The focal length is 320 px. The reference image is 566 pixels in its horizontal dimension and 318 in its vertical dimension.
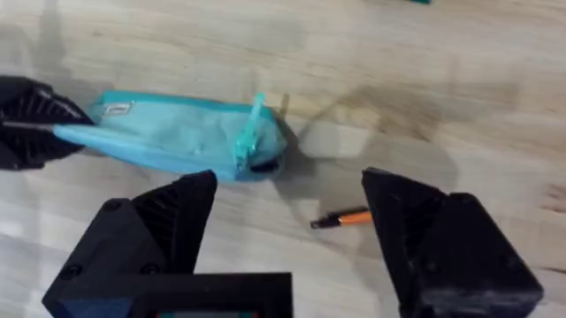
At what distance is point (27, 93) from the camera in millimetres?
305

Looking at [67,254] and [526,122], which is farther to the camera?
[67,254]

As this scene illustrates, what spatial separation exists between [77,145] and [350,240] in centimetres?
30.3

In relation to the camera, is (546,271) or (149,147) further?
(546,271)

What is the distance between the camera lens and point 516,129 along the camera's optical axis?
12.71 inches

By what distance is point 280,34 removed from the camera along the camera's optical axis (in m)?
0.356

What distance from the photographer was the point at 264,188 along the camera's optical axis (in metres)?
0.374

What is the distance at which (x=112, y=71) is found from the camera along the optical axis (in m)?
0.395

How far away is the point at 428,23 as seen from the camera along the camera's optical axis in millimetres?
329

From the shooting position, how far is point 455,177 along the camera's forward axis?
336 millimetres

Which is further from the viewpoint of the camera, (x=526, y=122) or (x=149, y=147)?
(x=526, y=122)

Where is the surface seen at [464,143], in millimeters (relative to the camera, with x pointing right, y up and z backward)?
(183, 11, -332)

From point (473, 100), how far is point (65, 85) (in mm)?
478

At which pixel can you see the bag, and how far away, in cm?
(168, 137), 29.6 cm

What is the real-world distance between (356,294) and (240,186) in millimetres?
181

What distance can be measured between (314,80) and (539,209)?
0.264 meters

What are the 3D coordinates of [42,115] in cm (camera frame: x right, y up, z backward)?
(-23.5, 3.7, -31.1)

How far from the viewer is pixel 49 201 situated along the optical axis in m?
0.427

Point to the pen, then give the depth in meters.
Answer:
[341,219], 0.351 meters
